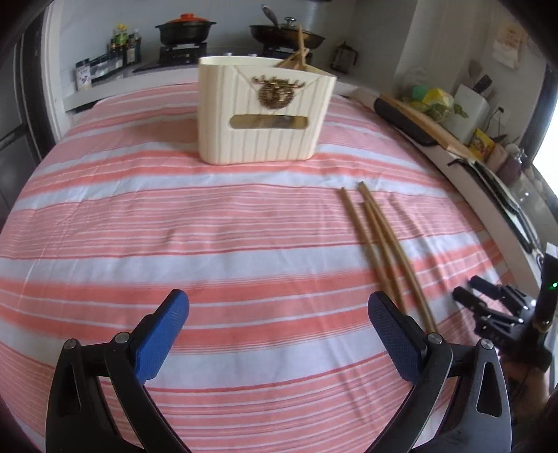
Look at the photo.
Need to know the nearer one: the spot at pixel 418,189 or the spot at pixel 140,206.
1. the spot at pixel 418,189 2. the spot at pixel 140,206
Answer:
2
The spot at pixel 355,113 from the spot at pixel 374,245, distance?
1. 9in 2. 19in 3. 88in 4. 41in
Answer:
2
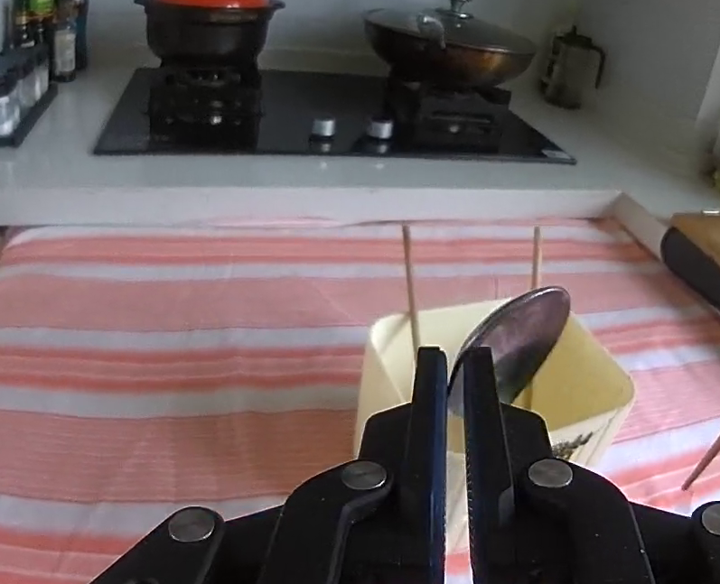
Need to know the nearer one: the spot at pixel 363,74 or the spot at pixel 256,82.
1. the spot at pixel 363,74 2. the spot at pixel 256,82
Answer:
2
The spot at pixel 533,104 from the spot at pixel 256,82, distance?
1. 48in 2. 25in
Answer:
2
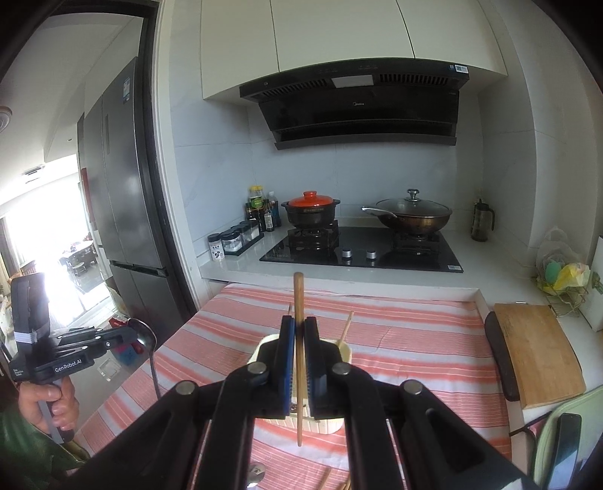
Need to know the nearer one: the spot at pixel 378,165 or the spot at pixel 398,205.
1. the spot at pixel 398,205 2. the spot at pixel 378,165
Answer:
1
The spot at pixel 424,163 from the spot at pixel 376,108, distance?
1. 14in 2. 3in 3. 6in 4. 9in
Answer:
1
